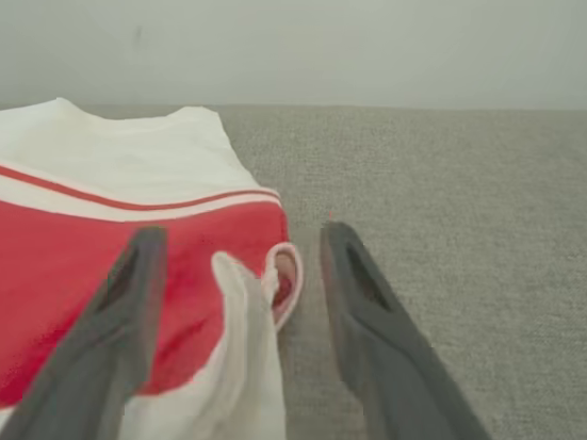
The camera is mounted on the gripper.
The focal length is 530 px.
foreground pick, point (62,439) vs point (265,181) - Point (62,439)
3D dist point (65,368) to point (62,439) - 0.5 inches
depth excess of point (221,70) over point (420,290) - 10.9 inches
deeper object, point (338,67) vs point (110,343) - Point (338,67)
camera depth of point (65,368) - 2.9 inches
